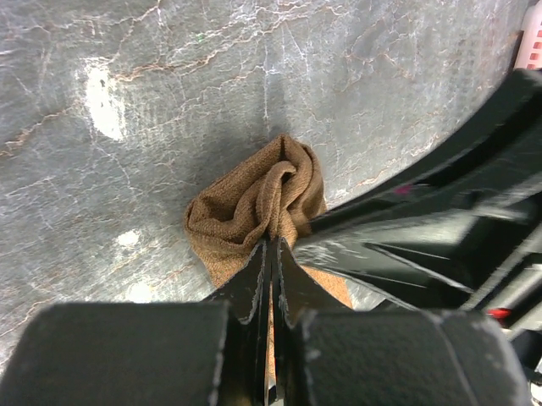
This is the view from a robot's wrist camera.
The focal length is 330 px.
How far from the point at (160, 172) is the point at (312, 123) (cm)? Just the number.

9.0

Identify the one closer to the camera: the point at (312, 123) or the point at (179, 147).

point at (179, 147)

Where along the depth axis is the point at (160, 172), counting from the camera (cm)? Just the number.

13.7

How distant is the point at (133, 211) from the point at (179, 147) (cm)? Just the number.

3.2

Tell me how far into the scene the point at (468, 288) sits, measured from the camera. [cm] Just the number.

13.9

